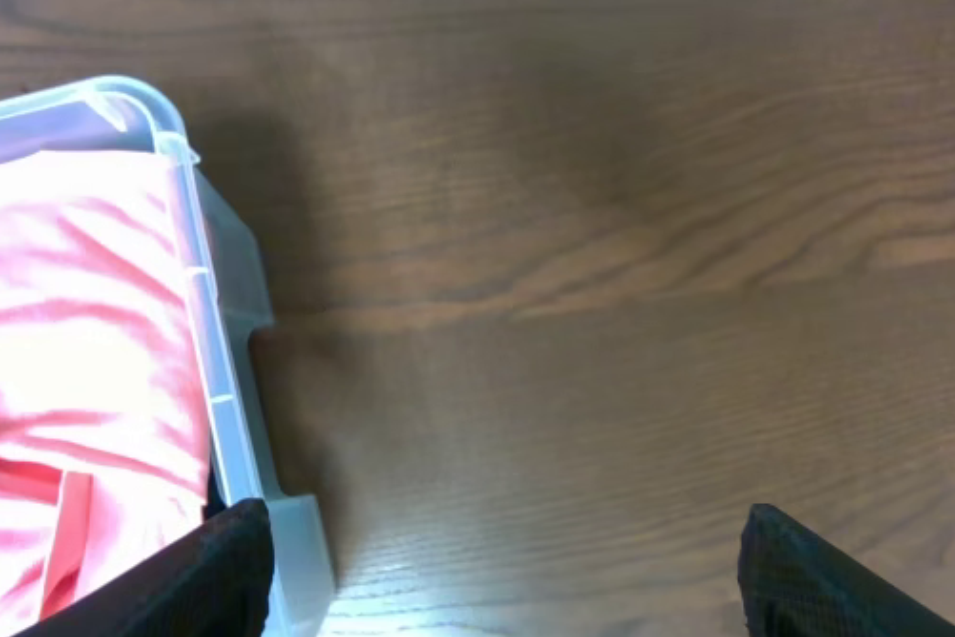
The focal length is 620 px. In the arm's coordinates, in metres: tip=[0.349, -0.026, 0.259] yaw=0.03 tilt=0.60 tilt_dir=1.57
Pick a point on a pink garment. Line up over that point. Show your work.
Pink garment: pixel (58, 433)
Where the gripper would land: (496, 464)
Error right in the image ~ -0.166 m
Error up in the image ~ 0.015 m
Image right, in the arm's axes = (cos(yaw), sin(yaw)) = (cos(0.03), sin(0.03)) = (1.000, 0.030)
Image up, in the arm's axes = (-sin(yaw), cos(yaw)) = (-0.030, 1.000)
Move = error right * image right + error up * image up = -0.166 * (1.000, 0.030) + 0.015 * (-0.030, 1.000) = (-0.166, 0.010) m
Goal = tip + move = (0.349, -0.026) + (-0.166, 0.010) = (0.183, -0.016) m
Distance to move = sqrt((-0.166)**2 + 0.010**2) = 0.166 m
Lined up already (within 0.02 m)? 0.166 >= 0.02, so no
